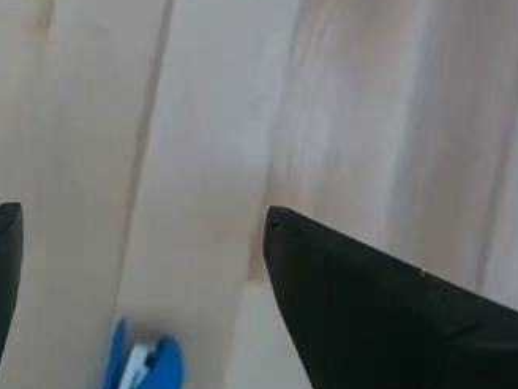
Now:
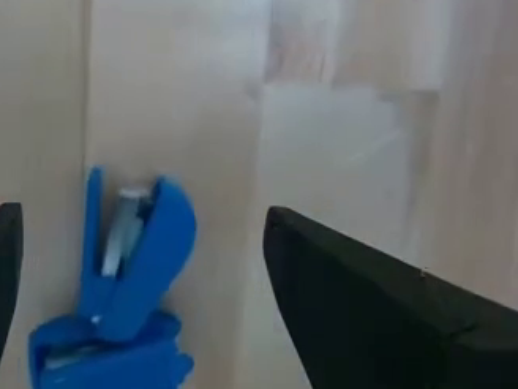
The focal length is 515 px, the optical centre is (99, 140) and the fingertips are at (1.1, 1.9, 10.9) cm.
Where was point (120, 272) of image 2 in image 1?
out of view
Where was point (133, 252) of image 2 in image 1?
[139, 386]
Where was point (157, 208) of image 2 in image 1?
[160, 360]
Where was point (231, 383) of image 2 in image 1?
out of view
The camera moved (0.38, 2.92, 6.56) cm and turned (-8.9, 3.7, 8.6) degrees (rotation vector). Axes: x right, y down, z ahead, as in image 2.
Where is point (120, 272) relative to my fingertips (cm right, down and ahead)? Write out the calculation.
In image 1: out of view, so can't triangulate
Depth ≈ 12.2 cm
Right of the camera = (x − centre x) × depth ÷ focal length = (120 − 99) × 12.2 ÷ 515 = 0.5 cm
Down from the camera = (y − centre y) × depth ÷ focal length = (272 − 140) × 12.2 ÷ 515 = 3.1 cm
From the fingertips = (right, down, depth) − fingertips = (0.5, 3.1, 12.2) − (1.1, 1.9, 10.9) = (-0.6, 1.2, 1.3) cm
Between the fingers? maybe
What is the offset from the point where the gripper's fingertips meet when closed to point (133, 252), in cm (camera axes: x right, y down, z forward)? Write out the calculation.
In image 1: (139, 386)
Lens distortion: small, but there's too little parallax to triangulate reliably
Depth ≈ 12.1 cm
Right of the camera = (x − centre x) × depth ÷ focal length = (133 − 99) × 12.1 ÷ 515 = 0.8 cm
Down from the camera = (y − centre y) × depth ÷ focal length = (252 − 140) × 12.1 ÷ 515 = 2.6 cm
From the fingertips = (right, down, depth) − fingertips = (0.8, 2.6, 12.1) − (1.1, 1.9, 10.9) = (-0.3, 0.7, 1.2) cm
Between the fingers? maybe
